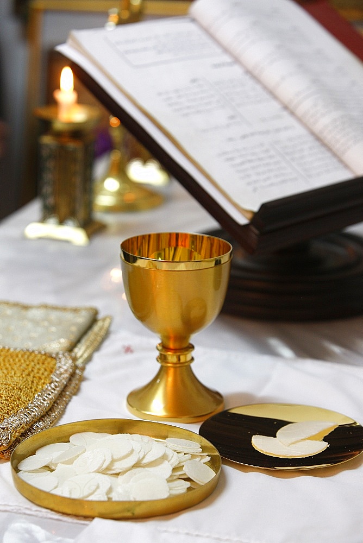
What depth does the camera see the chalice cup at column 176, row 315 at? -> About 72.2 cm
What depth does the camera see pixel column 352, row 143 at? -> About 97.9 cm
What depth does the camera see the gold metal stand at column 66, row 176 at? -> About 116.8 cm
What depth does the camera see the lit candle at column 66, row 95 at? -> About 118.2 cm
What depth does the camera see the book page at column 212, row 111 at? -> About 95.1 cm
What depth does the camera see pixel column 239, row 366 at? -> About 83.8 cm
